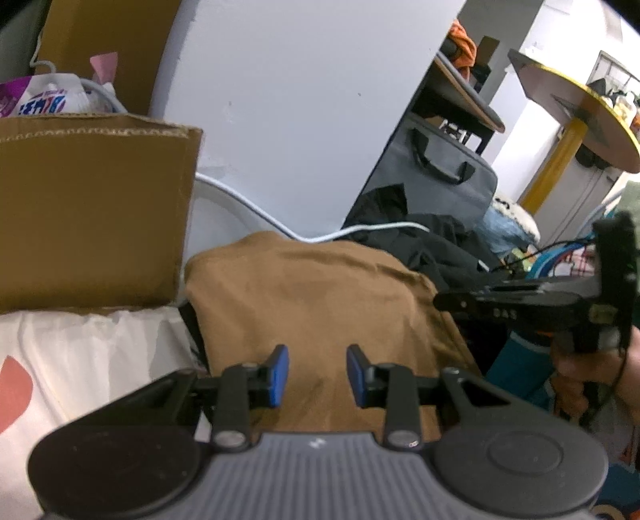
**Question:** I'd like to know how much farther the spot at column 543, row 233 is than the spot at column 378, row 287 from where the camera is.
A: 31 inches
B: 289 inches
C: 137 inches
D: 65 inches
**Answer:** D

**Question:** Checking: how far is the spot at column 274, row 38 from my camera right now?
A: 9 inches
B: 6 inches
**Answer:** B

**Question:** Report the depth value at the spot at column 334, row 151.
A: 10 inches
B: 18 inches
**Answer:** A

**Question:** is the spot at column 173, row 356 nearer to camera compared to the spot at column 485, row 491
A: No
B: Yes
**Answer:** A

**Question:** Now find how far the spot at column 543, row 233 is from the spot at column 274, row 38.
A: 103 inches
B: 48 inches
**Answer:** A

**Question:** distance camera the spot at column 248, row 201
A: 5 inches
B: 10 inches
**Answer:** B

